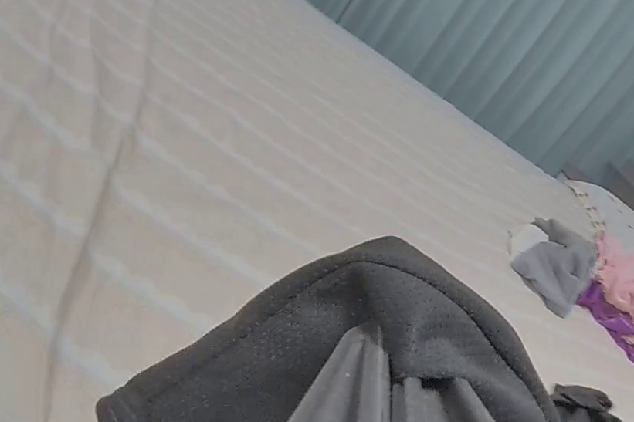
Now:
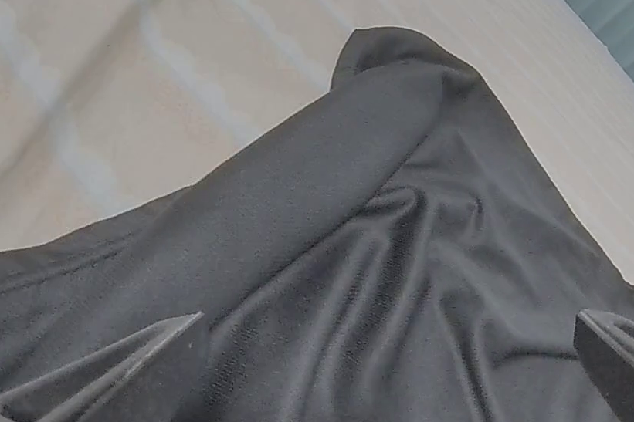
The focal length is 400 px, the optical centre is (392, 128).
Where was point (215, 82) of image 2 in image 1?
[162, 208]
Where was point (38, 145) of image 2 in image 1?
[82, 258]
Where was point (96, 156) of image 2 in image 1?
[114, 259]
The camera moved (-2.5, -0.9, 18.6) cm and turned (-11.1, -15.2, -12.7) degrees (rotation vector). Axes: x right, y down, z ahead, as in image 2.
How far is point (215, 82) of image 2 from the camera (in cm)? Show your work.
In image 1: (162, 208)
Lens distortion: too large to triangulate
Depth by eye ≈ 21.3 cm
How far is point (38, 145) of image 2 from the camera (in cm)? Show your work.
In image 1: (82, 258)
Lens distortion: too large to triangulate
Depth by eye ≈ 13.5 cm
